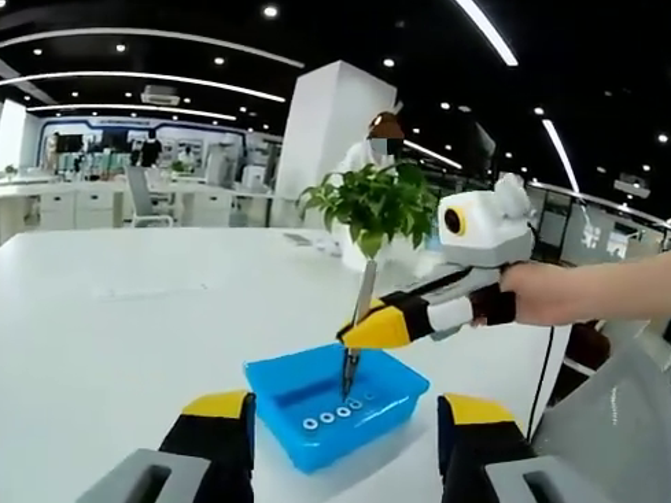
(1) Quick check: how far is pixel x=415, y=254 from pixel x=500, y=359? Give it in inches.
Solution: It comes to 31.0 inches.
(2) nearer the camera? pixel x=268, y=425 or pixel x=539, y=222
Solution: Pixel x=268, y=425 is the nearer one.
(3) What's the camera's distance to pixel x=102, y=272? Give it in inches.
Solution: It's 19.7 inches away.
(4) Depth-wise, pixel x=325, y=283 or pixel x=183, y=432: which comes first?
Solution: Pixel x=183, y=432, it seems.
